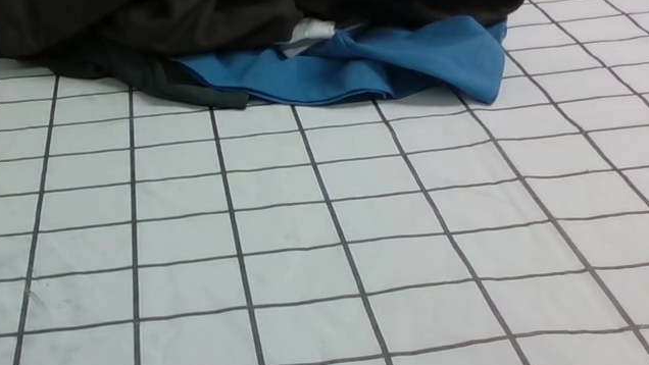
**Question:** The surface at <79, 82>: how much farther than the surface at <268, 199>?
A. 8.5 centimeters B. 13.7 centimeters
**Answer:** B. 13.7 centimeters

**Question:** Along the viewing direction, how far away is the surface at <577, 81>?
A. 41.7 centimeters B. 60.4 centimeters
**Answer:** B. 60.4 centimeters

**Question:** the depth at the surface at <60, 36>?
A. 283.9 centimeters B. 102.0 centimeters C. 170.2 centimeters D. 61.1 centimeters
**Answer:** D. 61.1 centimeters

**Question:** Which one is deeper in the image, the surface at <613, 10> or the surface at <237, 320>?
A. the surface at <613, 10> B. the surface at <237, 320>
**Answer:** A. the surface at <613, 10>

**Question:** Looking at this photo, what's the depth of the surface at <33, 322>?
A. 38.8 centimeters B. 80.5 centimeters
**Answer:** A. 38.8 centimeters

